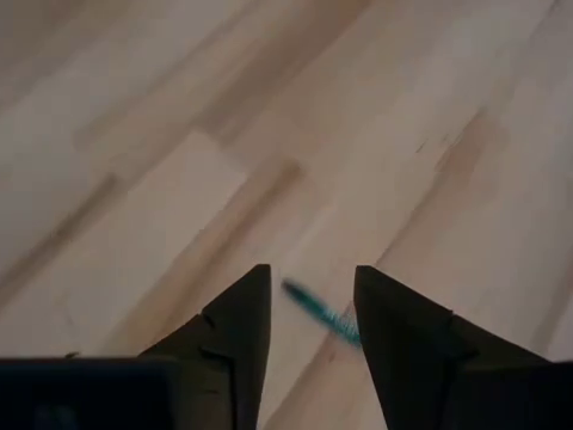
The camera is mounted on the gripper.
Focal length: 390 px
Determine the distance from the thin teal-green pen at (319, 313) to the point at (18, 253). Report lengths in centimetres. 15.6 cm
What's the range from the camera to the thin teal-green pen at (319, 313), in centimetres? 22.2 cm
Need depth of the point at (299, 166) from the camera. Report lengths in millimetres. 235 mm
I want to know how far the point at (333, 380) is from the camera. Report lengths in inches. 8.6 in
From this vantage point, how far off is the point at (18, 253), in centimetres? 18.0 cm
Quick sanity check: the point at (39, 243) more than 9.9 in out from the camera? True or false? False
